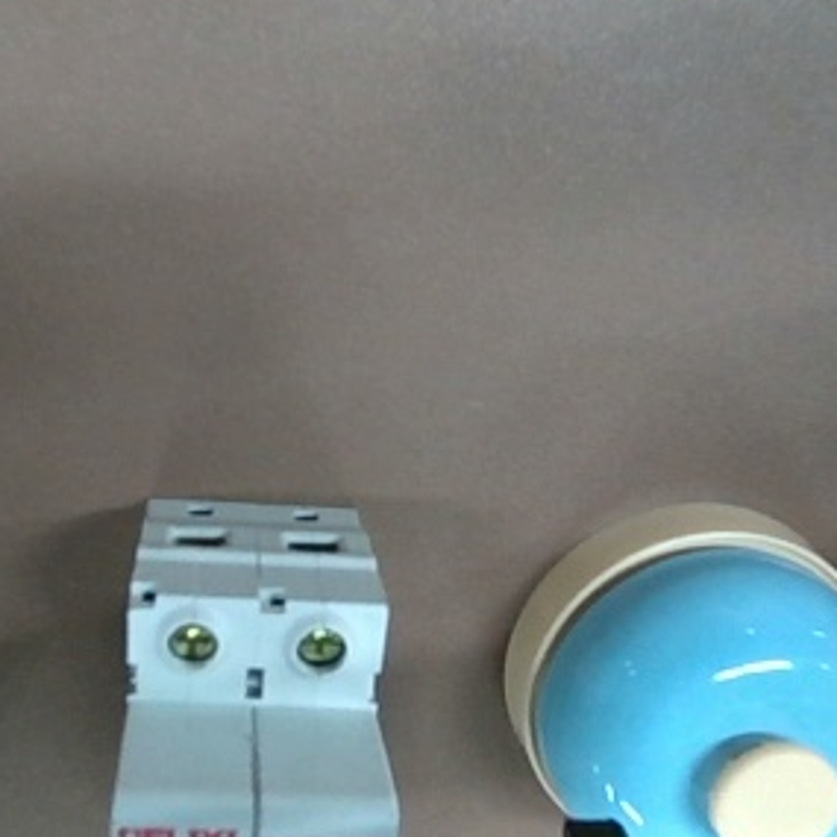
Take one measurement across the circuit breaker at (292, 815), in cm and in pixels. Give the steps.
Physical size: about 3.5 cm
Endpoints: (114, 810), (399, 818)
Size in pixels = sqrt((399 - 114)^2 + (818 - 810)^2) = 285 px
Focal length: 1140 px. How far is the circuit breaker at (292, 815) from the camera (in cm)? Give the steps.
Depth = focal length * physical size / size in pixels = 1140 * 3.5 / 285 = 14.0 cm
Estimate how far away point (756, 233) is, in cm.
18.5
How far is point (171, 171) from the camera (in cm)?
17.8
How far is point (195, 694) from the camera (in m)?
0.157
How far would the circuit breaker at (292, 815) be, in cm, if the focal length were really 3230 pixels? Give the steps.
Depth = focal length * physical size / size in pixels = 3230 * 3.5 / 285 = 39.7 cm
